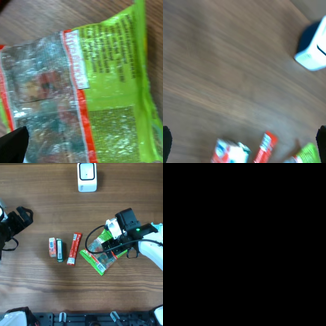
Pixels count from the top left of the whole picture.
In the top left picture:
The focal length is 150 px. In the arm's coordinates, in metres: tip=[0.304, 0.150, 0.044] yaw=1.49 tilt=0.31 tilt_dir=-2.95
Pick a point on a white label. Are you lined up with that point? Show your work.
White label: pixel (76, 59)
Spot straight below the gripper: (102, 116)
Gap right in the image ~ -0.022 m
Gap up in the image ~ 0.049 m
Image right, in the arm's axes = (cos(yaw), sin(yaw)) = (cos(1.49), sin(1.49)) = (0.081, 0.997)
Image up, in the arm's axes = (-sin(yaw), cos(yaw)) = (-0.997, 0.081)
Move = gap right * image right + gap up * image up = -0.022 * (0.081, 0.997) + 0.049 * (-0.997, 0.081) = (-0.051, -0.018) m
Goal = tip + move = (0.304, 0.150) + (-0.051, -0.018) = (0.253, 0.132) m
Distance to move = sqrt((-0.051)**2 + (-0.018)**2) = 0.054 m
Lined up (within 0.02 m)? 0.054 >= 0.02, so no
